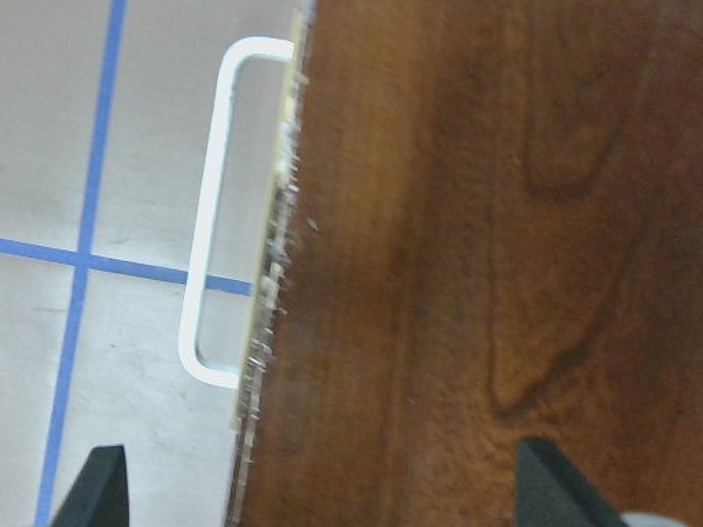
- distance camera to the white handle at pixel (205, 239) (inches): 18.2
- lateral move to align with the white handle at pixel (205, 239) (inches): 2.4 left
